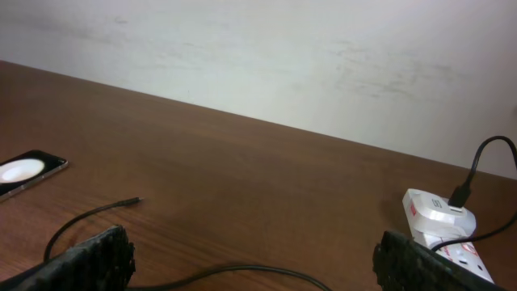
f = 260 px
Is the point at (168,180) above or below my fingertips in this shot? Above.
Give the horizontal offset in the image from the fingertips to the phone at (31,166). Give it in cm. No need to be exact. 33 centimeters to the left.
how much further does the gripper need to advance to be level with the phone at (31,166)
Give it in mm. 252 millimeters.
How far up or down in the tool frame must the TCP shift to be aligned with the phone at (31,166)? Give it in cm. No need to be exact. 11 centimeters down.
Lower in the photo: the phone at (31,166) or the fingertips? The fingertips.
